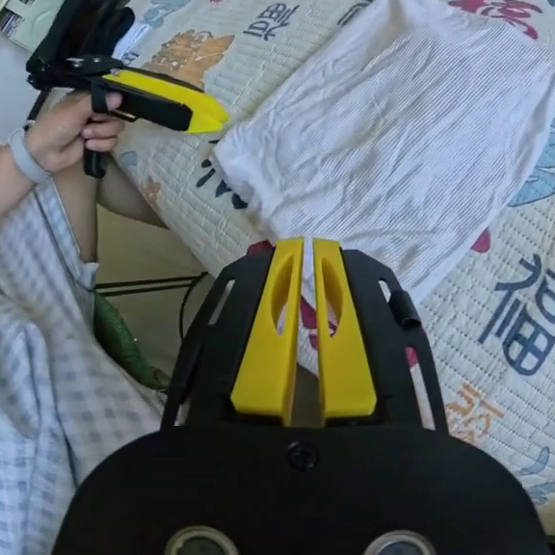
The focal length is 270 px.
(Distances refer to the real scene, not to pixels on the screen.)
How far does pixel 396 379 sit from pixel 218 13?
17.39 inches

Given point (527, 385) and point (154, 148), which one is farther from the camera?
point (154, 148)

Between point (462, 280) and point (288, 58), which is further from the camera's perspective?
point (288, 58)

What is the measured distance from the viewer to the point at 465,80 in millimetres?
142

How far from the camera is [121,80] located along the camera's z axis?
0.541 ft

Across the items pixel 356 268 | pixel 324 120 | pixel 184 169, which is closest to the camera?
pixel 356 268

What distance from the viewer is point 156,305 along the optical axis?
35.05 inches

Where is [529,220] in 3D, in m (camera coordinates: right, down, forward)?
(0.182, -0.037, 0.138)

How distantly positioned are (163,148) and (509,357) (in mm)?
376

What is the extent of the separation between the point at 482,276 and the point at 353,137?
0.478 ft

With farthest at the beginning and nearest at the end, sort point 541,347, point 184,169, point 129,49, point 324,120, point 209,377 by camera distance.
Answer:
1. point 129,49
2. point 184,169
3. point 324,120
4. point 541,347
5. point 209,377

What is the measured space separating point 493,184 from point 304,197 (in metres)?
0.15

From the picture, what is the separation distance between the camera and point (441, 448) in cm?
4.4

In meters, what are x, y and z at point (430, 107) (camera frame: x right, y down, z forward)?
(0.116, -0.130, 0.160)

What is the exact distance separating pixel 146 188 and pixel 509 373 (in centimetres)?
39.6

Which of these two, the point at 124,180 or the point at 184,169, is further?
the point at 124,180

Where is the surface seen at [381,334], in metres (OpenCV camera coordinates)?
(0.030, 0.017, 0.074)

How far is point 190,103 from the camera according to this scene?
179 millimetres

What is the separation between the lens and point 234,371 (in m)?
0.07

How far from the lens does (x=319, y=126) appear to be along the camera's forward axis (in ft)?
0.66

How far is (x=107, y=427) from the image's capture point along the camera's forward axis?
18.0 centimetres

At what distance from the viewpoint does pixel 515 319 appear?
5.66 inches

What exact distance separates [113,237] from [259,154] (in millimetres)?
1087
